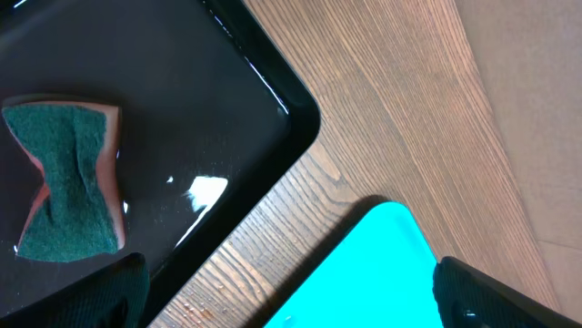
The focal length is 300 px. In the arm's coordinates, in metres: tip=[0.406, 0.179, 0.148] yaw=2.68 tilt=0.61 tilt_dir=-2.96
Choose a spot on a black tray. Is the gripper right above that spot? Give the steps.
Black tray: pixel (176, 59)
Where the gripper would land: (194, 190)
Gap right in the image ~ -0.011 m
Gap up in the image ~ 0.095 m
Image right, in the arm's axes = (cos(yaw), sin(yaw)) = (cos(2.68), sin(2.68)) = (-0.895, 0.445)
Image up, in the arm's axes = (-sin(yaw), cos(yaw)) = (-0.445, -0.895)
Move = gap right * image right + gap up * image up = -0.011 * (-0.895, 0.445) + 0.095 * (-0.445, -0.895) = (-0.032, -0.090) m
Target = tip + move = (0.406, 0.179) + (-0.032, -0.090) = (0.374, 0.089) m
Length of the move = sqrt((-0.032)**2 + (-0.090)**2) = 0.096 m
Lined up (within 0.02 m)? 0.096 >= 0.02, so no
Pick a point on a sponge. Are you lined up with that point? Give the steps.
Sponge: pixel (65, 132)
Where the gripper would land: (194, 190)
Gap right in the image ~ -0.073 m
Gap up in the image ~ 0.044 m
Image right, in the arm's axes = (cos(yaw), sin(yaw)) = (cos(2.68), sin(2.68)) = (-0.895, 0.445)
Image up, in the arm's axes = (-sin(yaw), cos(yaw)) = (-0.445, -0.895)
Move = gap right * image right + gap up * image up = -0.073 * (-0.895, 0.445) + 0.044 * (-0.445, -0.895) = (0.046, -0.072) m
Target = tip + move = (0.406, 0.179) + (0.046, -0.072) = (0.452, 0.107) m
Length of the move = sqrt(0.046**2 + (-0.072)**2) = 0.085 m
Lined up (within 0.02 m)? 0.085 >= 0.02, so no
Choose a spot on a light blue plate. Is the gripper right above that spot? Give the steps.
Light blue plate: pixel (366, 290)
Where the gripper would land: (194, 190)
Gap right in the image ~ 0.186 m
Gap up in the image ~ -0.132 m
Image right, in the arm's axes = (cos(yaw), sin(yaw)) = (cos(2.68), sin(2.68)) = (-0.895, 0.445)
Image up, in the arm's axes = (-sin(yaw), cos(yaw)) = (-0.445, -0.895)
Move = gap right * image right + gap up * image up = 0.186 * (-0.895, 0.445) + (-0.132) * (-0.445, -0.895) = (-0.108, 0.201) m
Target = tip + move = (0.406, 0.179) + (-0.108, 0.201) = (0.298, 0.380) m
Length of the move = sqrt((-0.108)**2 + 0.201**2) = 0.228 m
Lined up (within 0.02 m)? 0.228 >= 0.02, so no
